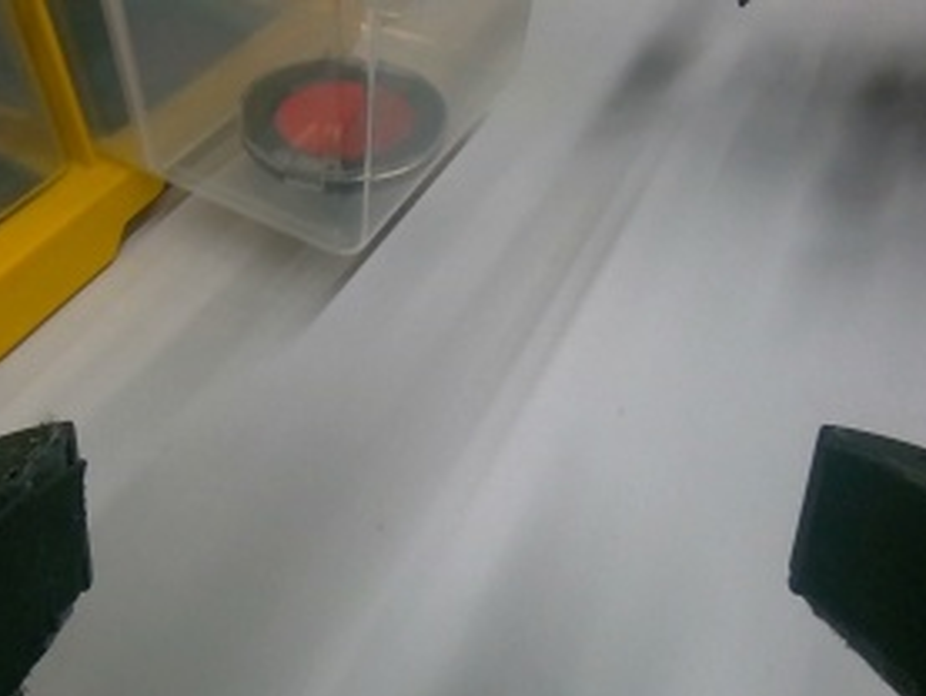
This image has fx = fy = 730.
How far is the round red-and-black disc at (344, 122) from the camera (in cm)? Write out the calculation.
True span: about 3.0 cm
Opposite edges: (344, 61), (344, 189)
Span in the image = 189 - 61 = 128 px
Distance from the camera = focal length * true span / span in the image = 730 * 3.0 / 128 = 17.1 cm
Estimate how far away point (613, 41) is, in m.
0.315
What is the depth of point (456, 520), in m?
0.175
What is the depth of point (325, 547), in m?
0.171
